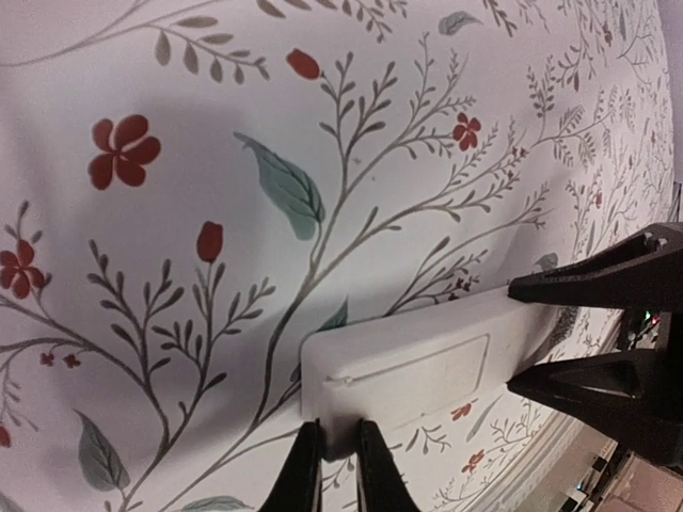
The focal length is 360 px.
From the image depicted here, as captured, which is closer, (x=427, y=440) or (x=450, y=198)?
(x=450, y=198)

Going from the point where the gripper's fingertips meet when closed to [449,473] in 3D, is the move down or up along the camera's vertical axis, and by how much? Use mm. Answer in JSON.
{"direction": "down", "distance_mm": 72}

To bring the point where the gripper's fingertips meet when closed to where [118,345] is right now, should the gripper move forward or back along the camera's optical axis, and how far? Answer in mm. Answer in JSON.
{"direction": "back", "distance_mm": 18}

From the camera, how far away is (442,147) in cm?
11.1

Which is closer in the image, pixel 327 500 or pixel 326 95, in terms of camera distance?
pixel 326 95

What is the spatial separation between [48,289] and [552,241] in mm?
202

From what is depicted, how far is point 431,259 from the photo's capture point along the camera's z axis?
0.12 m

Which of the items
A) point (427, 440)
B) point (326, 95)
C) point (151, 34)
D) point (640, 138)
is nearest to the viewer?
point (151, 34)

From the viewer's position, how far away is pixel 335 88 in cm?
8.8

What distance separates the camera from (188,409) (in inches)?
3.45

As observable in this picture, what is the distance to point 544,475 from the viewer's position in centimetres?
29.0

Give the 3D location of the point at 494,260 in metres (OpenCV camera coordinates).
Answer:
(0.064, 0.004, 0.139)

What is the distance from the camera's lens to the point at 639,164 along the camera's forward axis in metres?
0.24

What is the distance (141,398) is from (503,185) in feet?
0.47

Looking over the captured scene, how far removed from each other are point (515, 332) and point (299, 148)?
10.0cm

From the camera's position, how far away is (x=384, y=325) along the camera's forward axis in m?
0.11

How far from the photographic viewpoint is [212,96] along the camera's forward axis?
0.07 meters

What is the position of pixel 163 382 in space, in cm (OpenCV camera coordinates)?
(-4.5, 3.4, 8.3)

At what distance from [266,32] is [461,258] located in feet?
0.32

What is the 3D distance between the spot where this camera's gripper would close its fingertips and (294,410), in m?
0.02

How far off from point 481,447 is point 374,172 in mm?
178

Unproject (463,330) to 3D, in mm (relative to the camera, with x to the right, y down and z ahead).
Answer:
(39, 25, 106)

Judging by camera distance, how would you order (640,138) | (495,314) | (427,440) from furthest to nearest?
1. (640,138)
2. (427,440)
3. (495,314)

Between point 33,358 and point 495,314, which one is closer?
point 33,358

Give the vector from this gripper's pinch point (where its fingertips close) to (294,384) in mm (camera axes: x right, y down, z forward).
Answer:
(-14, -13, 11)

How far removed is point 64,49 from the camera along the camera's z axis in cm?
5.4

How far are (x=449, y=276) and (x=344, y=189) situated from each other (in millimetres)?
55
